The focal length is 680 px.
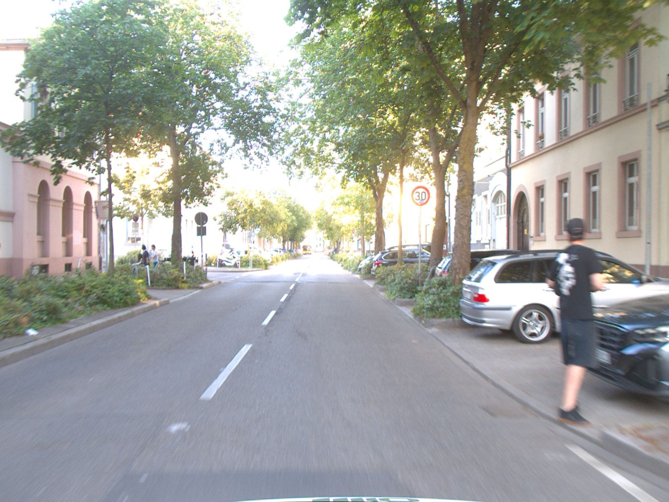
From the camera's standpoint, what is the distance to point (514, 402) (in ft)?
24.7

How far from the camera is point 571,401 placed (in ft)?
20.8

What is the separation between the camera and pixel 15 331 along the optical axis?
11089 millimetres

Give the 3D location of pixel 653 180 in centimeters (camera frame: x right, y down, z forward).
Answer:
(844, -178, 1788)

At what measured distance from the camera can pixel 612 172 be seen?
20409 mm

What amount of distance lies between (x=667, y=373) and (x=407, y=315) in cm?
1079

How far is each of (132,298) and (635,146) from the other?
1417cm

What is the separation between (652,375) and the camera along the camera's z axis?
6298mm

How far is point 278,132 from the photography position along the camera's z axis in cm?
2964

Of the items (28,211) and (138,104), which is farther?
(28,211)

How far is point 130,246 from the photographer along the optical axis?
51520mm

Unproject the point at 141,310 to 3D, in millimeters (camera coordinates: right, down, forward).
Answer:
(-4806, 1413, 16808)

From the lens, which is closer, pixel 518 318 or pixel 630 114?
pixel 518 318

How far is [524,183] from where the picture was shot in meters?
29.1

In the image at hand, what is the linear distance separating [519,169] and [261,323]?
18927 millimetres

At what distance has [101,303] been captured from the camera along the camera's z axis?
15.8m

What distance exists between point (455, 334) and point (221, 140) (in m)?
21.3

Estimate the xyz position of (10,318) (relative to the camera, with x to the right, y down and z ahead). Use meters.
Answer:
(-5.43, 1.08, 11.30)

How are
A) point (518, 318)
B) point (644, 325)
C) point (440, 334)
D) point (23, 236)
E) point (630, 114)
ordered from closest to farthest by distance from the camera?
point (644, 325)
point (518, 318)
point (440, 334)
point (630, 114)
point (23, 236)

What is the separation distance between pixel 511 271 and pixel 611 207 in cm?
947

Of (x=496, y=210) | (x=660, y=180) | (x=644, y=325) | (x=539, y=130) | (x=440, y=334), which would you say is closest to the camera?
(x=644, y=325)

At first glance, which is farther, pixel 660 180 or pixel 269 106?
pixel 269 106

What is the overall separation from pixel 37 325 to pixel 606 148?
16.8 m
